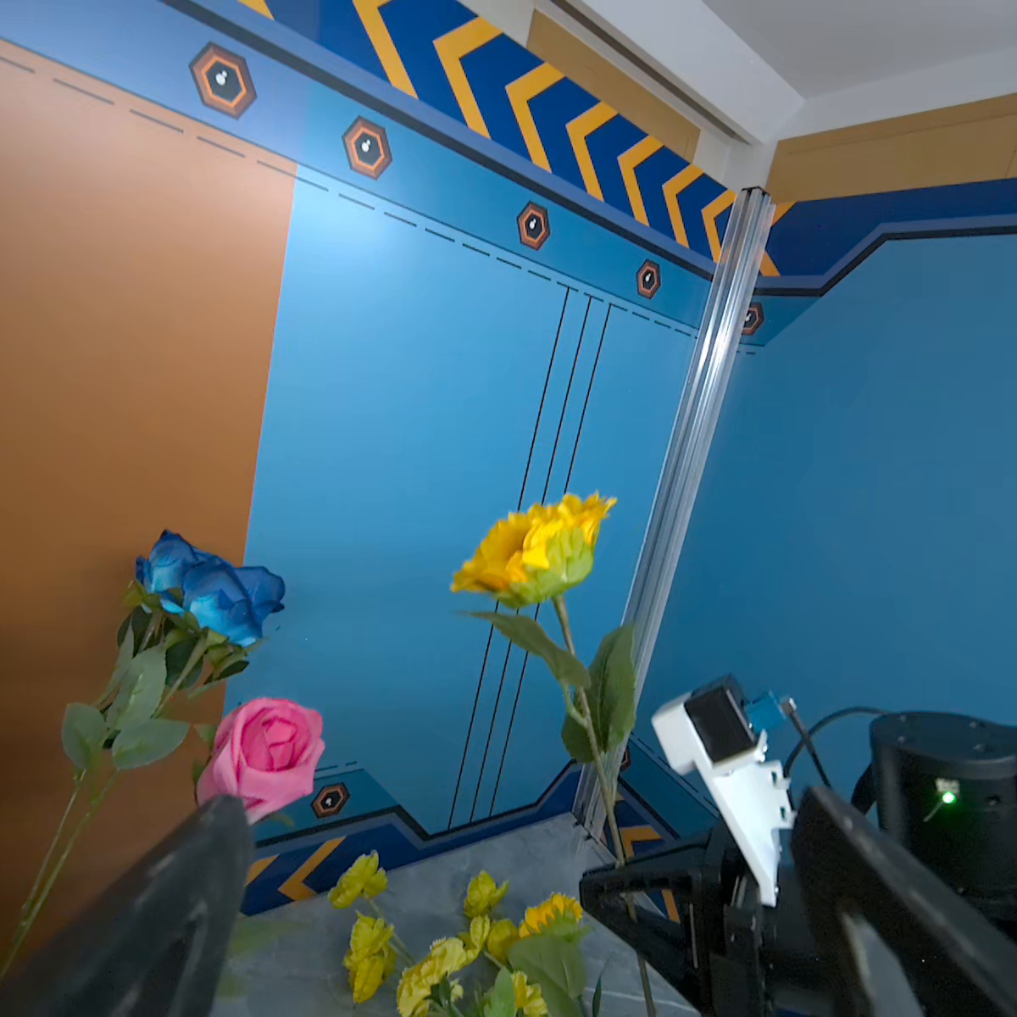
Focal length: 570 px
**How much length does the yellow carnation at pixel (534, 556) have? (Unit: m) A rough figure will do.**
0.09

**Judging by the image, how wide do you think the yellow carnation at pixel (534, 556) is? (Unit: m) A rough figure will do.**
0.05

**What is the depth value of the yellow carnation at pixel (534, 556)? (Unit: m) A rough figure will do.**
0.29

